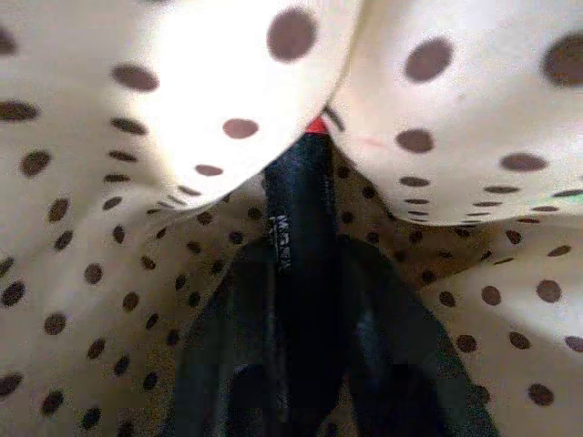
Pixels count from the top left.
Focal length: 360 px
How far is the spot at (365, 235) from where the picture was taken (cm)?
The camera is separated from the spot at (365, 235) by 11.0 cm.
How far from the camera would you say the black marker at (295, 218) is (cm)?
The black marker at (295, 218) has a depth from the camera of 8.6 cm.
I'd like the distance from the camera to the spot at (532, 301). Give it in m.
In this image, the depth of the spot at (532, 301) is roughly 0.080 m.
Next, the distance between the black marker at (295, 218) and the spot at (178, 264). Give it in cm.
A string stretched from the black marker at (295, 218) to the spot at (178, 264) would measure 3.7 cm.
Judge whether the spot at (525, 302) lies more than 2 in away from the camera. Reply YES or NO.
YES
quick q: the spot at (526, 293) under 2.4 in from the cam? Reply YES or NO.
NO
